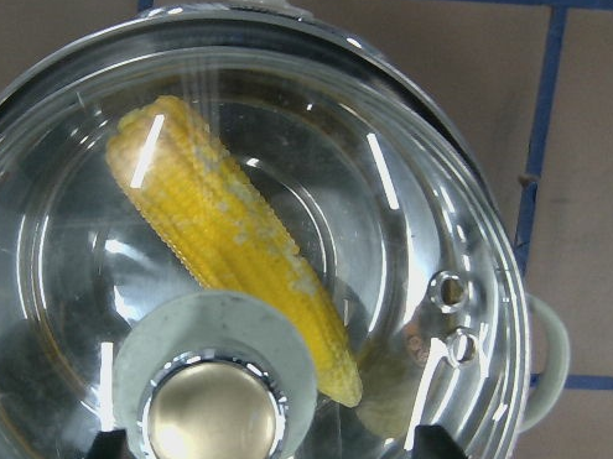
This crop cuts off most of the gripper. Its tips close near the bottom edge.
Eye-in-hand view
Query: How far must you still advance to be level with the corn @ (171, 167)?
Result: 10.3 centimeters or so.
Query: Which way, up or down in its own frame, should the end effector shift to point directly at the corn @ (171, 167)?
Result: Move up.
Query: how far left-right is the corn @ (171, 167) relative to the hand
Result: 3.6 centimeters to the left, more or less.
